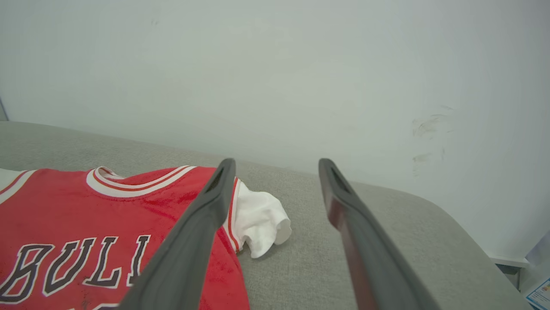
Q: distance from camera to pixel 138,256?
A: 21.0 cm
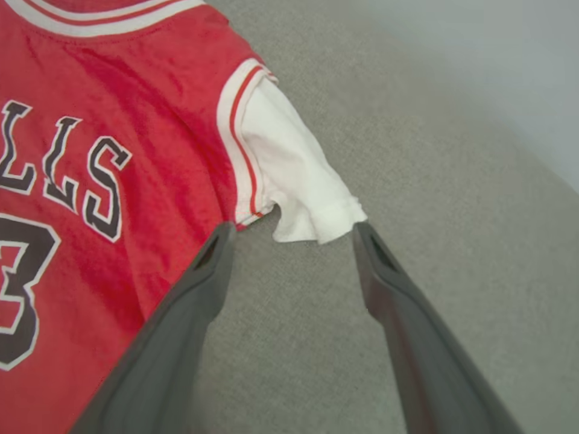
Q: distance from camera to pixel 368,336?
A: 21.1 cm
